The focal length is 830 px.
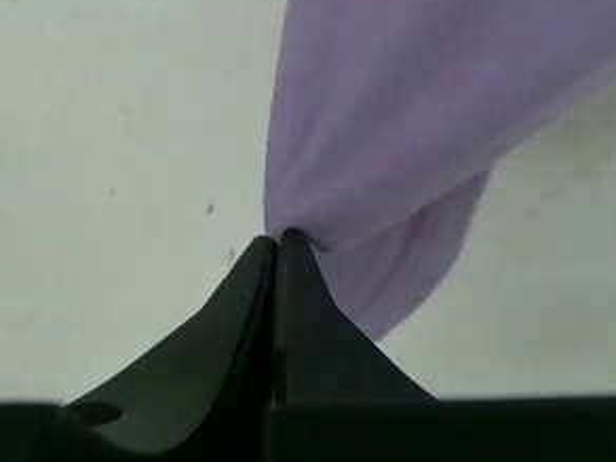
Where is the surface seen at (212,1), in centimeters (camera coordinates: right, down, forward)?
(-4.9, -11.7, 41.4)

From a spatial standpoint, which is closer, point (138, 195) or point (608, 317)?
point (608, 317)

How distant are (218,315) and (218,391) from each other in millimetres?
24

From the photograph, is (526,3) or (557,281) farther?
(557,281)

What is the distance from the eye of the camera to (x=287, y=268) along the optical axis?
0.411 feet

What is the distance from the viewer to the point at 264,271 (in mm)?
125

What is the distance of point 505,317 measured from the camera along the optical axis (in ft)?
1.185

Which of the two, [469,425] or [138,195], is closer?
[469,425]

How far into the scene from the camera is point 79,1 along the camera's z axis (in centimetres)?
46.2

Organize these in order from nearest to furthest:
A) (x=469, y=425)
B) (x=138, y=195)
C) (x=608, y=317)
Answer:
(x=469, y=425)
(x=608, y=317)
(x=138, y=195)

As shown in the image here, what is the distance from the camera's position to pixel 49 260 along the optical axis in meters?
0.509

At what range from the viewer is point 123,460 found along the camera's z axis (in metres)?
0.044

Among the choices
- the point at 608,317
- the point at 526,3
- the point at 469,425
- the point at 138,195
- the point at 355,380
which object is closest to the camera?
the point at 469,425

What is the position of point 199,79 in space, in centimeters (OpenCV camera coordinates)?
(-5.6, -7.9, 42.6)

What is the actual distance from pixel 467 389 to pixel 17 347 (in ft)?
0.990

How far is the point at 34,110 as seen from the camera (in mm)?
495

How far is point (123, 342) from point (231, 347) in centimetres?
40.6

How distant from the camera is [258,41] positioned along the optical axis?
1.319ft

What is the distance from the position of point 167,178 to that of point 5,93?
0.138 meters

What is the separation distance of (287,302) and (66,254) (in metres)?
0.415

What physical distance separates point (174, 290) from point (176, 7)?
153 mm

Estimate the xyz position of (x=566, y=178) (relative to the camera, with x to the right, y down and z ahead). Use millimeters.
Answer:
(105, -22, 337)

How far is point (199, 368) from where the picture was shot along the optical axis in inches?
3.52
